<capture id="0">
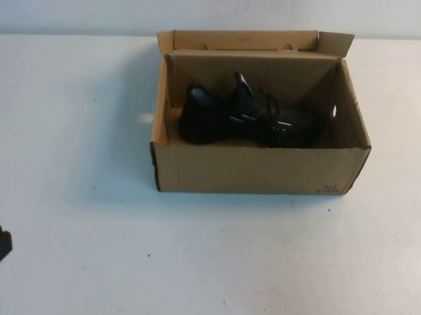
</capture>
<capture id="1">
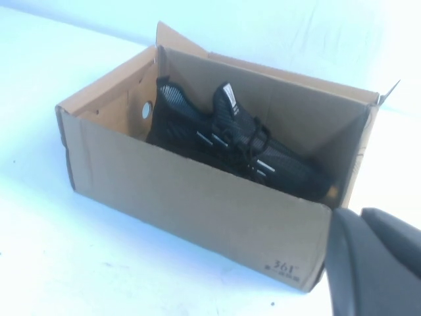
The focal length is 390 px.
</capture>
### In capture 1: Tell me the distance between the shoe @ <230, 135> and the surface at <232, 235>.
Approximately 13.5 cm

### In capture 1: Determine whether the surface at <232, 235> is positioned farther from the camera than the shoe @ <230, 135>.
No

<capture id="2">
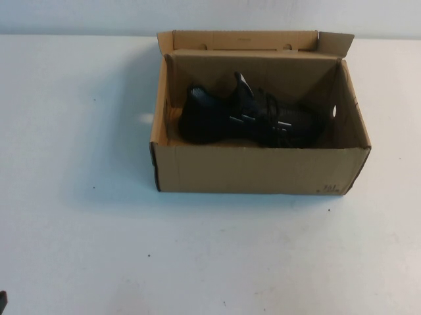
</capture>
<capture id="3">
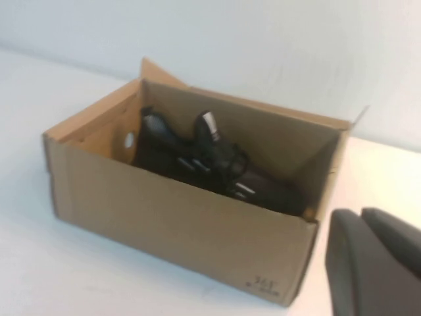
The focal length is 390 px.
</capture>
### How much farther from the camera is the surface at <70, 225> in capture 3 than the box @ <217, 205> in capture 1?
12.2 cm

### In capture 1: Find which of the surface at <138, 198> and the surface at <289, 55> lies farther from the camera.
The surface at <289, 55>

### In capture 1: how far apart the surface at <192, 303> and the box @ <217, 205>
Approximately 10.1 cm

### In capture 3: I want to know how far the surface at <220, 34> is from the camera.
Approximately 75.1 cm

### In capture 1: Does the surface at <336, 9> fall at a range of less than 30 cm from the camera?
No

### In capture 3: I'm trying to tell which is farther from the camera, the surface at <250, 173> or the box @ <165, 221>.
The surface at <250, 173>

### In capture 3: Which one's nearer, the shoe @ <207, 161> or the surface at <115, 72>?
The shoe @ <207, 161>

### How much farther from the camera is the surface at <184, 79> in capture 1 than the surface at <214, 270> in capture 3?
15.4 cm

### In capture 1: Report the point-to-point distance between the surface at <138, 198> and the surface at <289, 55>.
Approximately 42.6 cm

